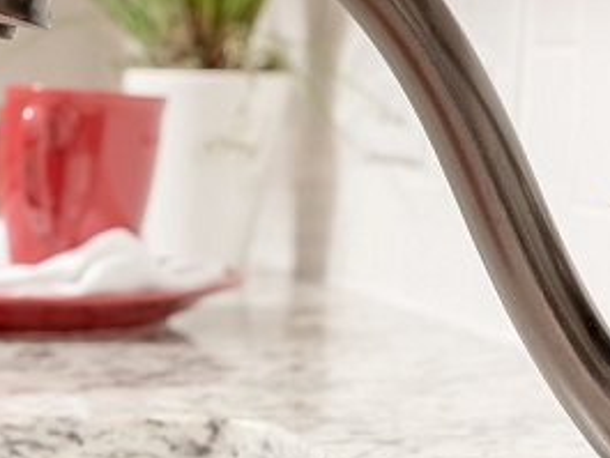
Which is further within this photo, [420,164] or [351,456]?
[420,164]

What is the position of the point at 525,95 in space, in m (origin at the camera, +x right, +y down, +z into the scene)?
(0.14, -0.09, 1.39)

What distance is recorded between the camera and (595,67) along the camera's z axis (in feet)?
4.21

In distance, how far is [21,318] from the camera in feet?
4.45

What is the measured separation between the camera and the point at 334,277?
176 centimetres

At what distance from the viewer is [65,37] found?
234 centimetres

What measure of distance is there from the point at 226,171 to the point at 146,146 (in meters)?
0.24

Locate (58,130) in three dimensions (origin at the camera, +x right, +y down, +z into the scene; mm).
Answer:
(-162, -65, 1426)

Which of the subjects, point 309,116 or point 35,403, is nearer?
point 35,403

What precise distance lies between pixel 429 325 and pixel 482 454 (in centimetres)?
52

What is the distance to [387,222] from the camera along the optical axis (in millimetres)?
1627

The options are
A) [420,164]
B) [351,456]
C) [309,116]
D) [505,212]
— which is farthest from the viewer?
[309,116]

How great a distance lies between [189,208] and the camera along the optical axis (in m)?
1.71

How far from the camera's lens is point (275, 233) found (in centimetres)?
185

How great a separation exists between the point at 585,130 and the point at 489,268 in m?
0.59

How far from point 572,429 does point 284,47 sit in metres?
0.84

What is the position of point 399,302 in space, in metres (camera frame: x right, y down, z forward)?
(0.07, 0.05, 1.59)

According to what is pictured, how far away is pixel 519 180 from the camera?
2.33 ft

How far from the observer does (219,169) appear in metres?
1.71

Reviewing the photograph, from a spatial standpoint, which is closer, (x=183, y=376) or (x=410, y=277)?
(x=183, y=376)

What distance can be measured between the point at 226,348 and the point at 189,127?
15.8 inches

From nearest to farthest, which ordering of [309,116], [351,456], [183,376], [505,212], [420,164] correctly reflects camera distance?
1. [505,212]
2. [351,456]
3. [183,376]
4. [420,164]
5. [309,116]

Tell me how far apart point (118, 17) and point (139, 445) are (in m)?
0.84
